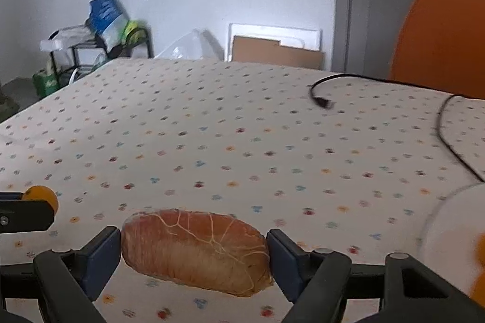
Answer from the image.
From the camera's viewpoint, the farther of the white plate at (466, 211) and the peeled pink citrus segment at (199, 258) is the white plate.
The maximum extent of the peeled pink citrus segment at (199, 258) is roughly 5.7 centimetres.
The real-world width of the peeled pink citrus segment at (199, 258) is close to 2.9 centimetres.
